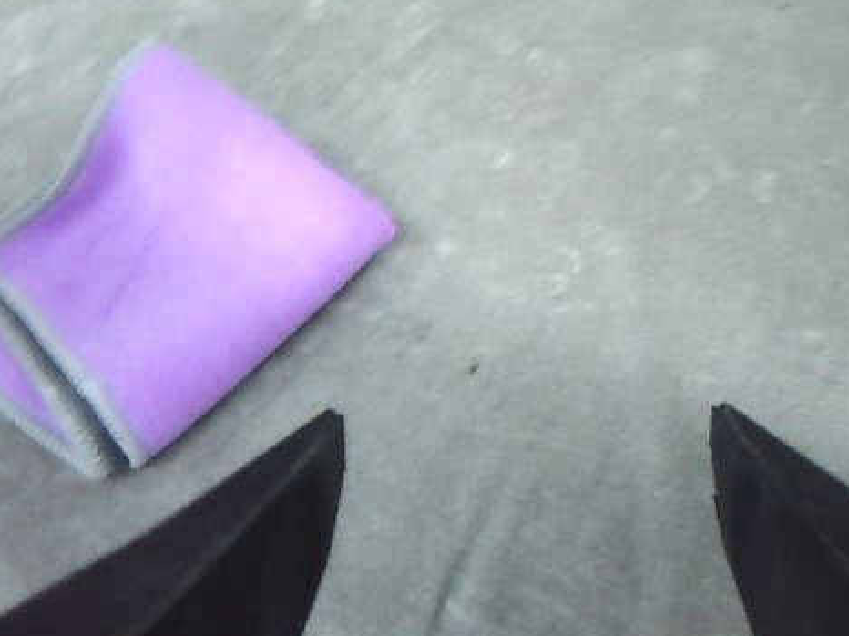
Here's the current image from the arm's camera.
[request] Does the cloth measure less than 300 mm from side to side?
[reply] yes
